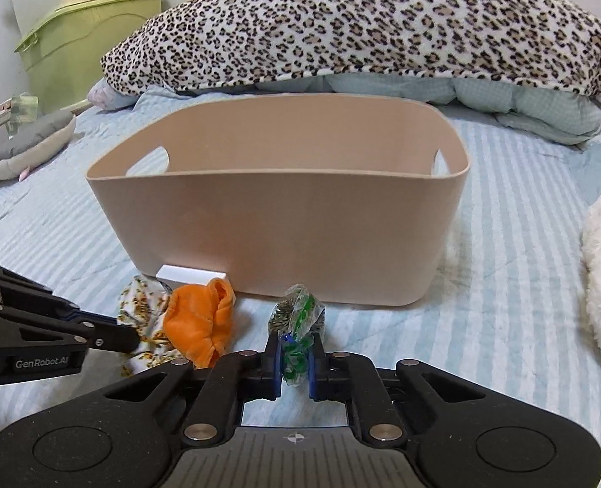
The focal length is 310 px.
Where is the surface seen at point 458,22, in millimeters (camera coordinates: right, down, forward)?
(310, -446, 445)

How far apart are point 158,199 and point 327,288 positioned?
0.131 metres

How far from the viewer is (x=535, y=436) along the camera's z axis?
0.043 metres

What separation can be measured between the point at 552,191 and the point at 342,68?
0.488 m

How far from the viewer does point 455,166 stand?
0.656 feet

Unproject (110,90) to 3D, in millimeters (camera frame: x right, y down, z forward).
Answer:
(-618, -521, 807)

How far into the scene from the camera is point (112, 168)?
0.823 feet

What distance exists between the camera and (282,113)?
336mm

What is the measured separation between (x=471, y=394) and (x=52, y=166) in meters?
0.821

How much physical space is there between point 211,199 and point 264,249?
4.8cm

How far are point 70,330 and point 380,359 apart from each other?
19.2cm

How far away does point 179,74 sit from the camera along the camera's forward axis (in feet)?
2.452

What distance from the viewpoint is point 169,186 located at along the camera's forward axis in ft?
0.591

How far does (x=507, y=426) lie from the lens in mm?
49

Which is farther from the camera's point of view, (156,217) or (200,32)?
(200,32)

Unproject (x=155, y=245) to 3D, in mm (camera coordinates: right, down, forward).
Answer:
(-112, 0, 226)

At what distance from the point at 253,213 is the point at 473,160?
15.40 inches

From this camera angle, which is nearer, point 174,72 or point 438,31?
point 438,31

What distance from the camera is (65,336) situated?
0.120 m

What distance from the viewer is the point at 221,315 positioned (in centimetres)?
19.8

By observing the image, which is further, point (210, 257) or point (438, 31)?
point (438, 31)

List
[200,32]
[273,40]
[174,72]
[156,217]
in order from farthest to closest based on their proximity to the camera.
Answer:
[174,72] > [200,32] > [273,40] > [156,217]

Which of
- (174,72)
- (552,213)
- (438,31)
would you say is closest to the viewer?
(552,213)
